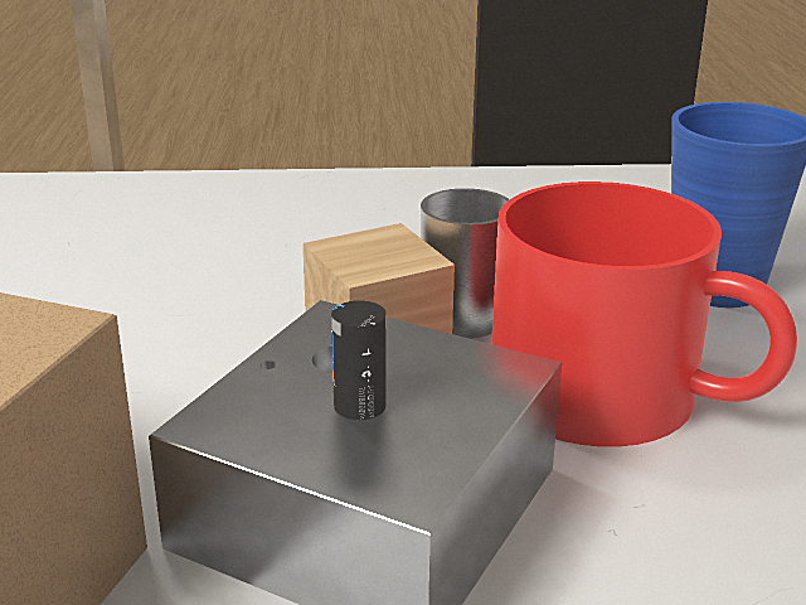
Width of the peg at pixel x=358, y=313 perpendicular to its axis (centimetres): 1.9
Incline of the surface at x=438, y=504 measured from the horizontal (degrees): 0
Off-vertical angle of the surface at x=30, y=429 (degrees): 0
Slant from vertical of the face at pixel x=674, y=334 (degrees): 0
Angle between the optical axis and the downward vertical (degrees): 62
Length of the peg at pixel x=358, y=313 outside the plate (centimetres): 3.7
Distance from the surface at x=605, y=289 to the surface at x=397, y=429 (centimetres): 10.2
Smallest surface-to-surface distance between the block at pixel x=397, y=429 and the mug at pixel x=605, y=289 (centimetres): 2.0
